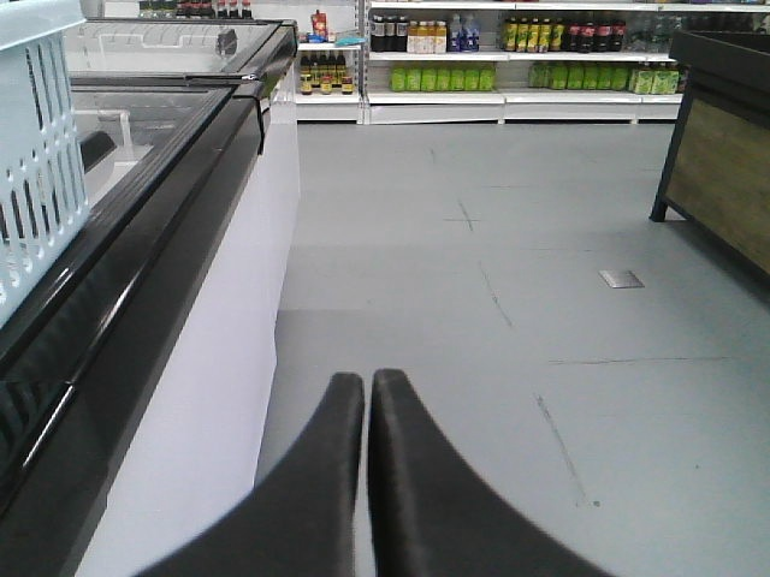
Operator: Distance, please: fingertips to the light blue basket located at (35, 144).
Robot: 30.4 centimetres
